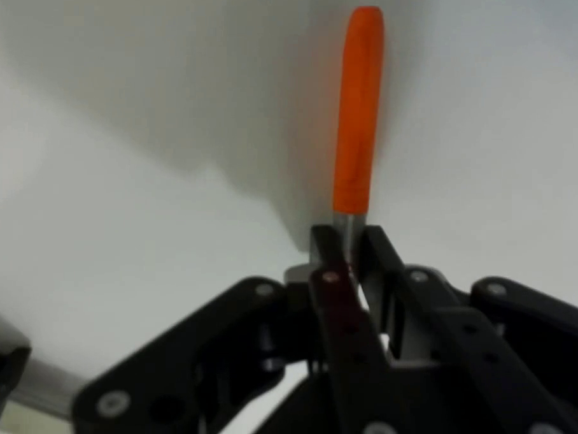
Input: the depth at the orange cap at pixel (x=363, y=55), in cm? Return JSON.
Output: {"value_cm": 14.3}
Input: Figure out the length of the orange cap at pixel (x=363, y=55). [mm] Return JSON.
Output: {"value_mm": 65}
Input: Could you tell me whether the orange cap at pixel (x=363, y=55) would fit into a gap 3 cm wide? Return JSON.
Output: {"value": true}
